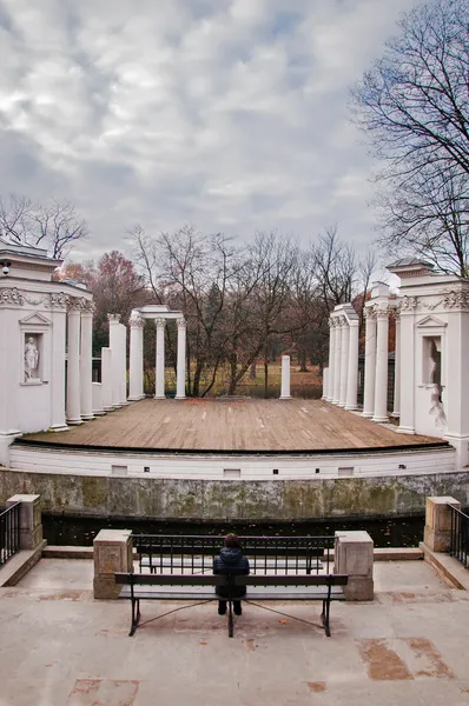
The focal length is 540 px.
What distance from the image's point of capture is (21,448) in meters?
16.6

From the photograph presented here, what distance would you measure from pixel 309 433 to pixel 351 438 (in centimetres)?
162

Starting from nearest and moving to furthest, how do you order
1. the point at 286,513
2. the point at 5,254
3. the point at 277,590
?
the point at 277,590
the point at 286,513
the point at 5,254

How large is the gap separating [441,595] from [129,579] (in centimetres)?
432

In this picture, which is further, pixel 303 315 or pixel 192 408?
pixel 303 315

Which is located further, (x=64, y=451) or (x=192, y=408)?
(x=192, y=408)

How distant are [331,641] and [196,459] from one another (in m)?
9.45

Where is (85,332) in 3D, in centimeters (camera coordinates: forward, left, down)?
(2211, 611, -84)

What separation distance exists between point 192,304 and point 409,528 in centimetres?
2675

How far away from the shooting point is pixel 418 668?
5.54 m

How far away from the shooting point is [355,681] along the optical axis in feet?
17.3

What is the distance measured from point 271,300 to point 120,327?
13947mm

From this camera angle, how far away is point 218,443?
17.3m

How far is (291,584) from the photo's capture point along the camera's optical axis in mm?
6418

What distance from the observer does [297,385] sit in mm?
42375

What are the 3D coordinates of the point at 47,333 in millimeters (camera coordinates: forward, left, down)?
(18375, 6359, -662)

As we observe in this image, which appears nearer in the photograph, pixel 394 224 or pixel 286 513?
pixel 286 513

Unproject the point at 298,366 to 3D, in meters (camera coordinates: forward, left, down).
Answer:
(52.72, -6.27, 1.32)

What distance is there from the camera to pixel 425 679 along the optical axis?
534 centimetres

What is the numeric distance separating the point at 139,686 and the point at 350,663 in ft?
7.12

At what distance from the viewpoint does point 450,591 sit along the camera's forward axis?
25.1 feet

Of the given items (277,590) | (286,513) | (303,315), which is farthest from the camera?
(303,315)

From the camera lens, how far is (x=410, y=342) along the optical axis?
19.2m
